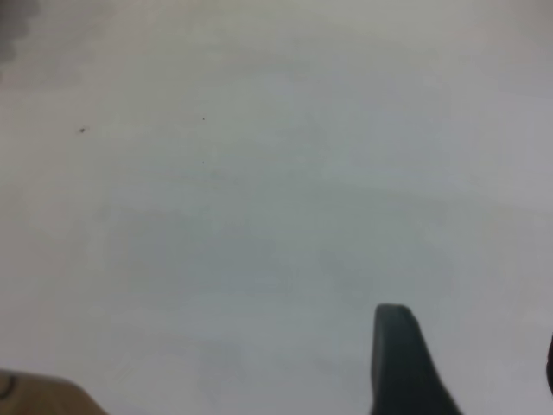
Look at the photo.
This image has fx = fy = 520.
**Question:** Next, the distance between the spot at pixel (39, 98) and the spot at pixel (98, 390).
Options: 13 inches | 22 inches
**Answer:** 13 inches

**Question:** Tell me how far into the scene the spot at pixel (277, 204) sits, measured from the camera.
Options: 28 inches | 20 inches
**Answer:** 20 inches

**Question:** What depth does the camera see the spot at pixel (39, 98) at?
Options: 45 inches | 22 inches
**Answer:** 22 inches

**Question:** Find the distance between the spot at pixel (27, 150) and the camera.
Options: 39 inches | 21 inches
**Answer:** 21 inches

